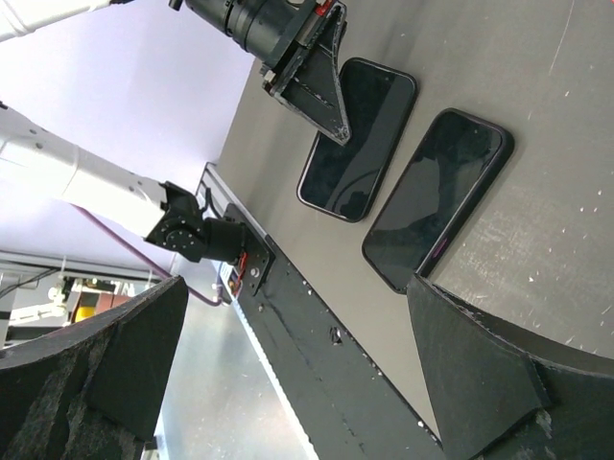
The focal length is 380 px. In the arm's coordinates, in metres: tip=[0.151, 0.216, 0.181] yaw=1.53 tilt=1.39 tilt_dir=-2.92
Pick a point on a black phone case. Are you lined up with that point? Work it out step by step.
Black phone case: pixel (352, 59)
Going straight down, the gripper lands at: (512, 322)
Error right in the image: about -0.086 m
Error up in the image: about 0.269 m
Image right, in the arm's axes = (cos(yaw), sin(yaw)) = (cos(1.53), sin(1.53)) = (0.041, 0.999)
Image up, in the arm's axes = (-sin(yaw), cos(yaw)) = (-0.999, 0.041)
Move = error right * image right + error up * image up = -0.086 * (0.041, 0.999) + 0.269 * (-0.999, 0.041) = (-0.272, -0.075) m
Goal = tip + move = (0.151, 0.216) + (-0.272, -0.075) = (-0.121, 0.141) m
Distance to move = sqrt((-0.272)^2 + (-0.075)^2) = 0.282 m
Lined up (within 0.02 m)? 0.282 >= 0.02, so no
